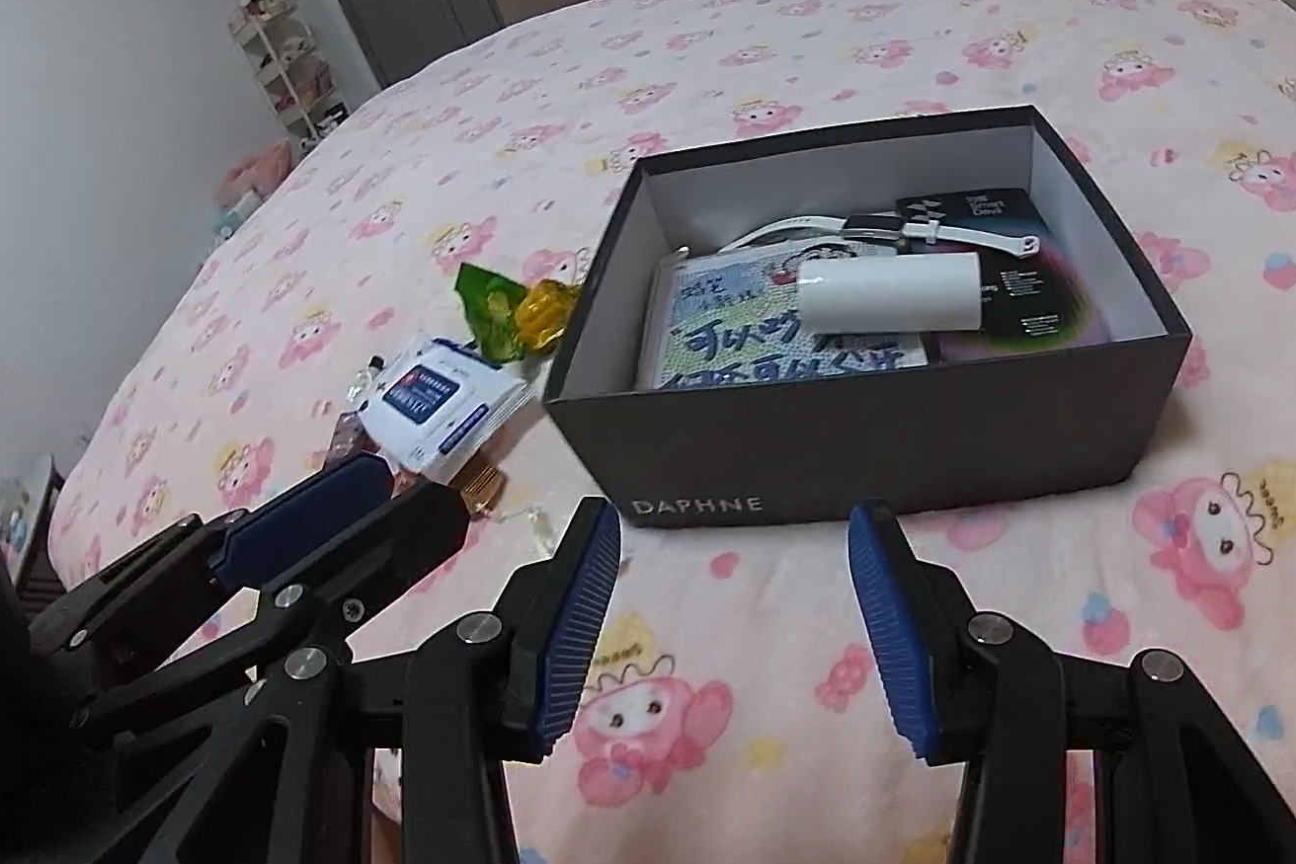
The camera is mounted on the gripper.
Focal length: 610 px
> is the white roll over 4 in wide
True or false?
False.
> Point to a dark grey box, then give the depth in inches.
(869, 438), 11 in
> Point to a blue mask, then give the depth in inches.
Can't see any blue mask.
